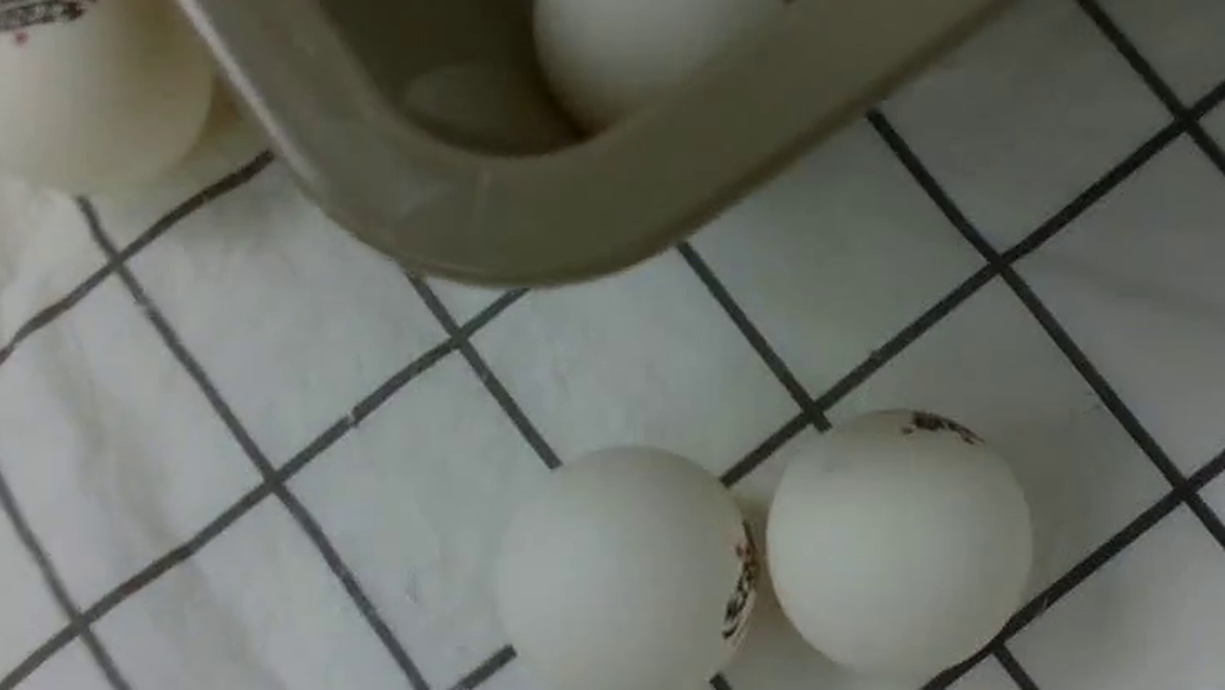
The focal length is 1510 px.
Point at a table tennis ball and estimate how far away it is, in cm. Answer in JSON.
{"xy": [625, 561], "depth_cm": 22.0}
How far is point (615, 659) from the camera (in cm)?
22.3
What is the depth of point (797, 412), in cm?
25.8
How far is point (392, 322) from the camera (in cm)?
26.6
